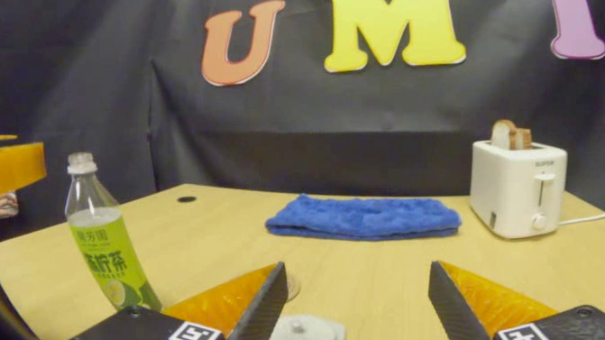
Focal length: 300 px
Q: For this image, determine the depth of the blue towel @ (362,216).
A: 0.51 m
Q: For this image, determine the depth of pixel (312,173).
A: 0.71 m
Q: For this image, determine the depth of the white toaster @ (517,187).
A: 0.33 m
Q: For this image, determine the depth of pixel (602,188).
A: 0.38 m
